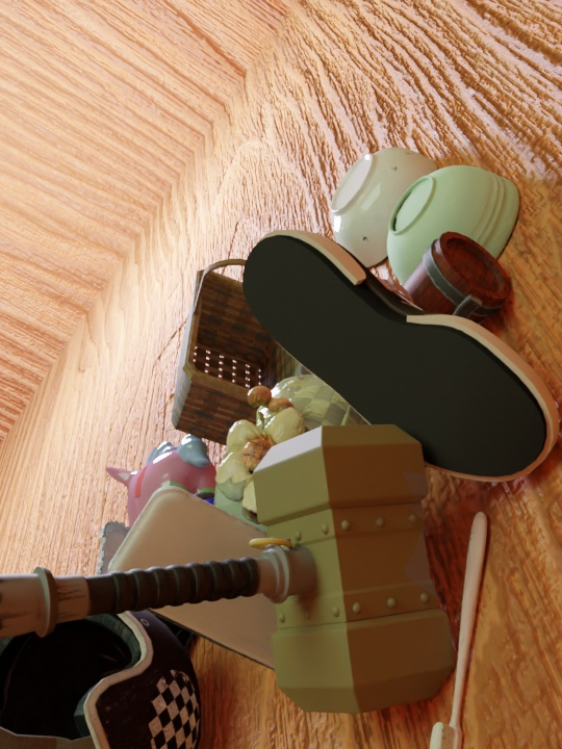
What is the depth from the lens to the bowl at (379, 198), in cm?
114.3
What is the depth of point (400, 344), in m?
0.700
